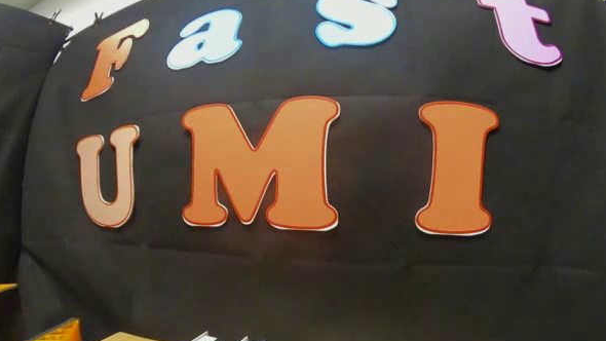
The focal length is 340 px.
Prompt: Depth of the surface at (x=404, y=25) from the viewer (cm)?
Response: The depth is 66.3 centimetres.

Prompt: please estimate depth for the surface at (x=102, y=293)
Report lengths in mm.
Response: Close to 865 millimetres.

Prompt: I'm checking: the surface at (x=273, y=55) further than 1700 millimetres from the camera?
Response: no

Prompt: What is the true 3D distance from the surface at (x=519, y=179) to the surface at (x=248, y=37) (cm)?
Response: Best guess: 72.8 centimetres.

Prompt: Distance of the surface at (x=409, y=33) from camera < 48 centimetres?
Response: no

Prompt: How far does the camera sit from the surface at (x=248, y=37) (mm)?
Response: I'd say 786 millimetres.

